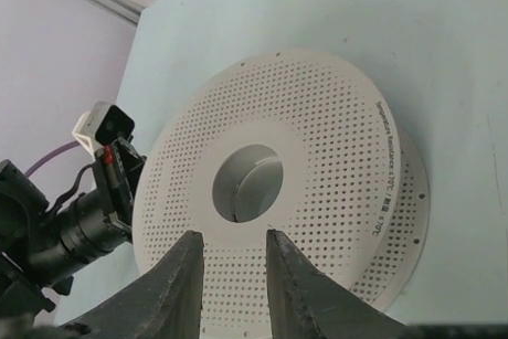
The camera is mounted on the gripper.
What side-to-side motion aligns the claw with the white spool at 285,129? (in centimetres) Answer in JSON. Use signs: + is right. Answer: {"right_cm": 3.2}
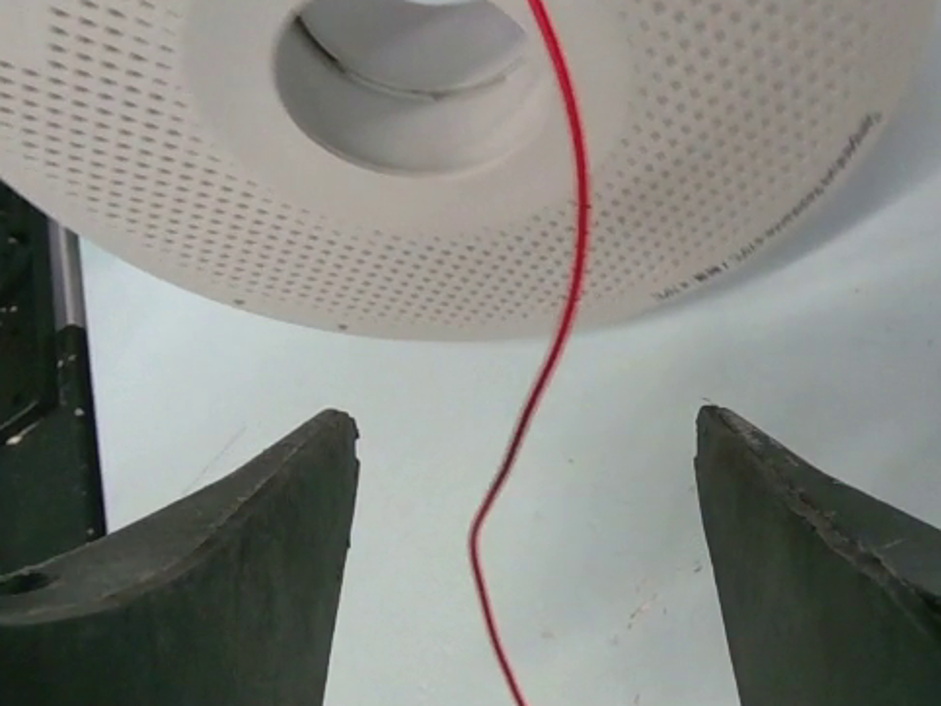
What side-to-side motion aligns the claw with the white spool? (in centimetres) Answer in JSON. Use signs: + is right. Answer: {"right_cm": -5.0}
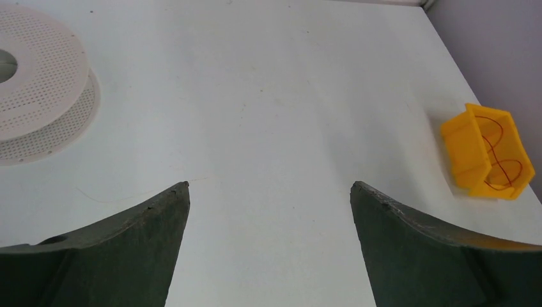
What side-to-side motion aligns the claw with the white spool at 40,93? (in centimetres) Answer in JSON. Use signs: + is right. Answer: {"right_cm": -27.6}
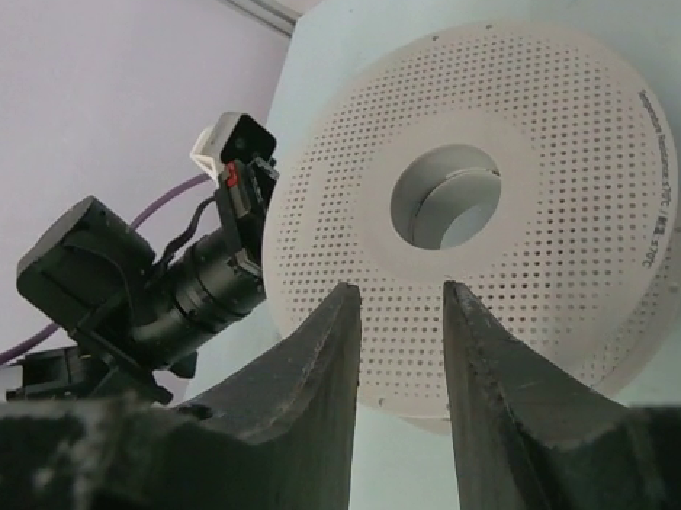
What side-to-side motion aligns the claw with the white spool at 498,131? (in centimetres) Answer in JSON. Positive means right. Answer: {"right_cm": 4.4}
